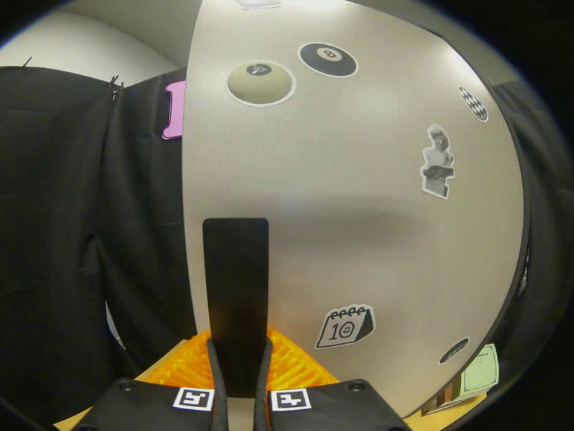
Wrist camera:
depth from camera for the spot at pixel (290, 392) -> The distance from the camera to the spot at pixel (290, 392) comes out to 5.8 cm.
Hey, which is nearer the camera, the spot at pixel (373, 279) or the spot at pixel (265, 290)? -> The nearer to the camera, of the spot at pixel (373, 279) and the spot at pixel (265, 290), is the spot at pixel (265, 290).
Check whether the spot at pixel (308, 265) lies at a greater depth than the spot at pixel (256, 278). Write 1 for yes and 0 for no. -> 1
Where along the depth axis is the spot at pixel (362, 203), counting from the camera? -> The distance from the camera to the spot at pixel (362, 203) comes out to 13.6 cm.
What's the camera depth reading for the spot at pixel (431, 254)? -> The camera depth at the spot at pixel (431, 254) is 14.2 cm.
